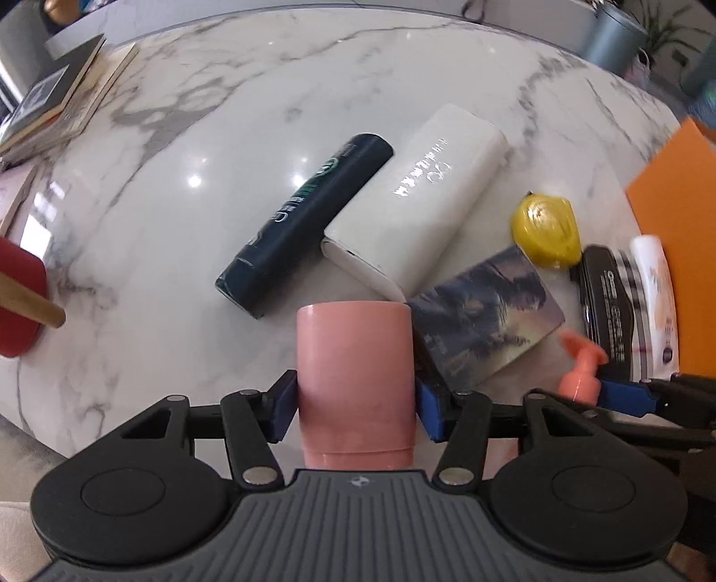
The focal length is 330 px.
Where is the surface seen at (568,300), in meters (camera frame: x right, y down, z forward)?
(0.144, 0.000, 0.200)

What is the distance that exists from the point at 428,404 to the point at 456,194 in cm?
13.3

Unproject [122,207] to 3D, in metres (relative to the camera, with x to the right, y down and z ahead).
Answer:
(-0.198, -0.077, 0.221)

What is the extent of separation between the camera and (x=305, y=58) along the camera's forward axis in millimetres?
285

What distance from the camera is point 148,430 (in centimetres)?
7.5

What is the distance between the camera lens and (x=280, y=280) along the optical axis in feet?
0.585

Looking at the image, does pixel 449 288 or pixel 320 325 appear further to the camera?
pixel 449 288

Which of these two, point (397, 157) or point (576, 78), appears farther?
point (576, 78)

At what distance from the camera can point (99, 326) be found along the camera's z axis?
0.187 metres

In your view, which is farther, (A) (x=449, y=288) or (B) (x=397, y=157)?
(B) (x=397, y=157)

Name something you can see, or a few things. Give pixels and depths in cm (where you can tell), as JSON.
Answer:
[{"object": "white case", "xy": [416, 202], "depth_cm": 18.6}, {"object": "dark green tube", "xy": [304, 224], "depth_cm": 17.6}, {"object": "marble table", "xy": [224, 112], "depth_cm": 25.4}, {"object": "plain pink cylinder", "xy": [354, 358], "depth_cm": 12.3}, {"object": "red paddle", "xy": [18, 305]}, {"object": "picture-printed box", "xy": [488, 318], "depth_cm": 17.0}]

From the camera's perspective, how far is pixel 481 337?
0.547 feet

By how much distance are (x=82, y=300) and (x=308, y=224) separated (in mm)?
192

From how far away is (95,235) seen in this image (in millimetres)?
212

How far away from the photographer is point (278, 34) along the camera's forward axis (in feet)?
1.013

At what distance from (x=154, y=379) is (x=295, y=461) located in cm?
10.2

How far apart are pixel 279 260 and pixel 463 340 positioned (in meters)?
0.105

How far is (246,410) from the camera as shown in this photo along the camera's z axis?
9.1 centimetres
